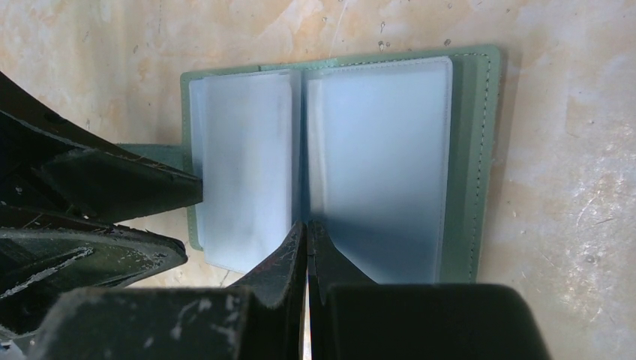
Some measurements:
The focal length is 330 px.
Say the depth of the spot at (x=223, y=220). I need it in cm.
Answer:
17.1 cm
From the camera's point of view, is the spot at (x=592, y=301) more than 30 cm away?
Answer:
no
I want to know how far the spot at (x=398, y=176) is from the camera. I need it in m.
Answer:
0.124 m
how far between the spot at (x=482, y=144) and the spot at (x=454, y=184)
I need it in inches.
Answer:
0.7 in
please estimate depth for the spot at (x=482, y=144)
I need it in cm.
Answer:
11.4 cm
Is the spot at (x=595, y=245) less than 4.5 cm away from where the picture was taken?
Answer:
no
